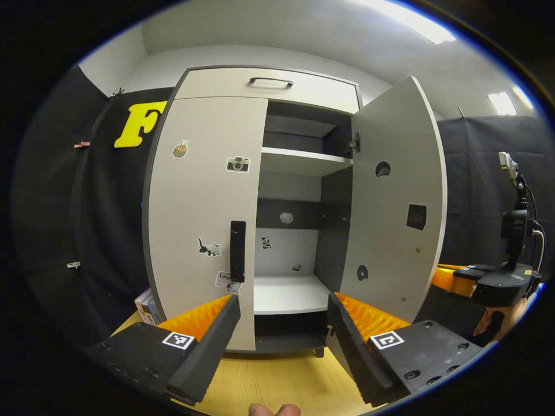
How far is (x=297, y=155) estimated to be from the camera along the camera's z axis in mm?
419

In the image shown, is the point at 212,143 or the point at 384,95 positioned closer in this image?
the point at 384,95

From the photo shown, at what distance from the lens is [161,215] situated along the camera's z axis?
0.354 m

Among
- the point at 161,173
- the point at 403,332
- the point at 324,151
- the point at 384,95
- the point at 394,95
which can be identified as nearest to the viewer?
the point at 403,332

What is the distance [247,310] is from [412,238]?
0.404 m

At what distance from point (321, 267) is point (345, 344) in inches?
23.77

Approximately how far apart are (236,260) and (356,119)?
0.461 metres

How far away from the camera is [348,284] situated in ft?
1.297

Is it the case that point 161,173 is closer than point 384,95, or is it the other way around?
point 384,95

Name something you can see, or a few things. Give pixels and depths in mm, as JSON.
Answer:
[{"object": "cabinet", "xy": [215, 86], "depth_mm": 364}]

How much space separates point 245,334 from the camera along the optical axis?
0.402 metres

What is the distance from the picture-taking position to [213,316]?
105 millimetres

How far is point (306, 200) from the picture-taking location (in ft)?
2.366

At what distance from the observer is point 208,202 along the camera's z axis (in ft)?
1.221

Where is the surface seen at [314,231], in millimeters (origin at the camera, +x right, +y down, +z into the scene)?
(149, 110, 739)

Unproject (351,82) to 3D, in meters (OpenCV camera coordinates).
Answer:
(0.211, -0.430, 0.404)

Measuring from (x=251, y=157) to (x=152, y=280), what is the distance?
40.5 cm

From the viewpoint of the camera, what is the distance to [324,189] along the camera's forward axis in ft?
2.197
